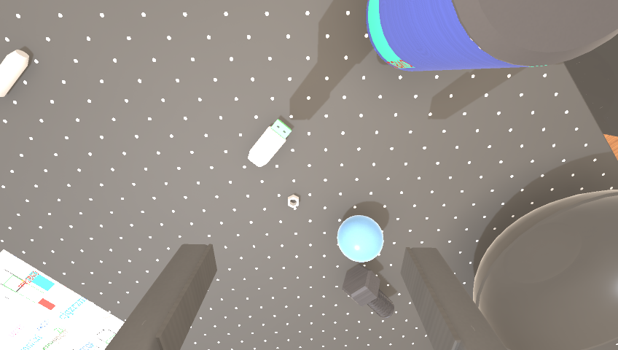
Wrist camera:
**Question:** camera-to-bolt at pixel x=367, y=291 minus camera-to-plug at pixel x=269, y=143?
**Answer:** 1.2 inches

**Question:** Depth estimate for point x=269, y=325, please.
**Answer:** 11.1 inches

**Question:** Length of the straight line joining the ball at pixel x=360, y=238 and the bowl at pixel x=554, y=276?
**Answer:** 9.3 inches

